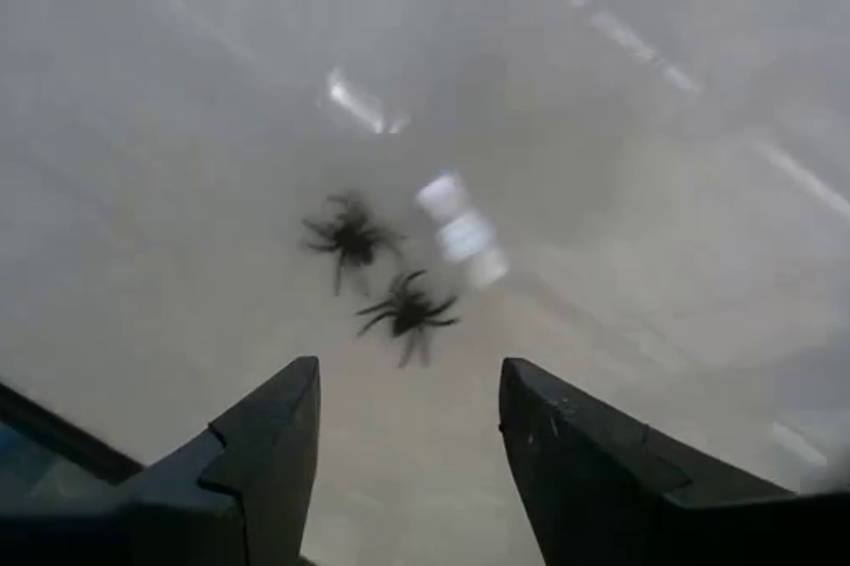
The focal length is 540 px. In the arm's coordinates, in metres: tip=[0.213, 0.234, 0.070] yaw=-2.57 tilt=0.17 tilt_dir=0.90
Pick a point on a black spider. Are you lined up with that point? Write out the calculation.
Black spider: pixel (413, 313)
Spot straight below the gripper: (441, 266)
Offset right in the image ≈ -0.009 m
Offset up in the image ≈ -0.017 m
Image right, in the arm's axes = (cos(yaw), sin(yaw)) = (cos(-2.57), sin(-2.57)) = (-0.841, -0.541)
Image up, in the arm's axes = (-sin(yaw), cos(yaw)) = (0.541, -0.841)
Move = offset right · image right + offset up · image up = -0.009 · (-0.841, -0.541) + (-0.017) · (0.541, -0.841) = (-0.002, 0.019) m
Target = tip + move = (0.213, 0.234) + (-0.002, 0.019) = (0.211, 0.253) m
Distance to move = √((-0.002)² + 0.019²) = 0.019 m
Lined up (within 0.02 m)? 0.019 < 0.02, so yes
